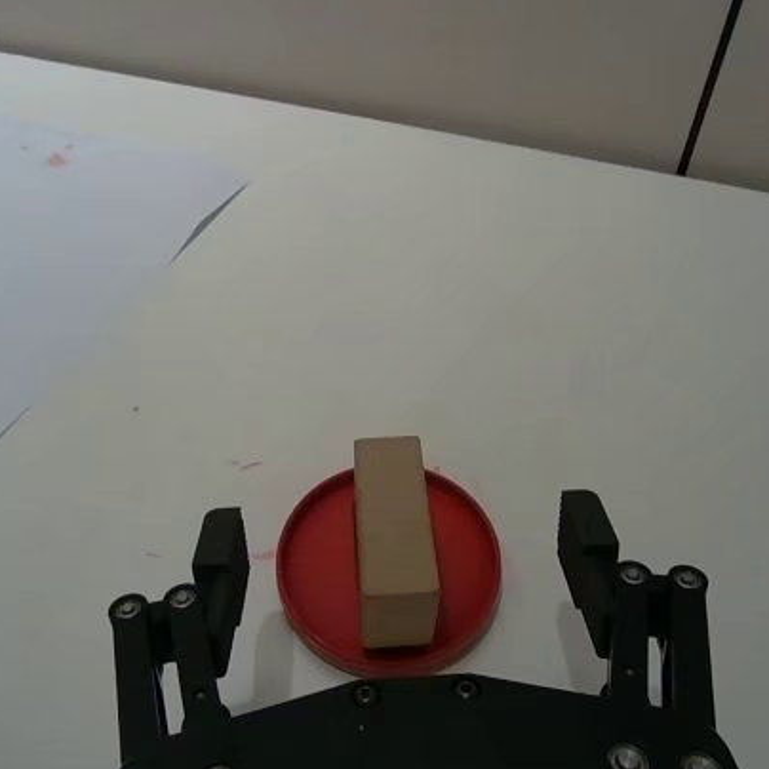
Quick check: width of the small tan wooden block stamp?
19 mm.
What is the maximum extent of the small tan wooden block stamp?
56 mm.
How far into the scene is the white tabletop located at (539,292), counting from the camera?
314 mm.
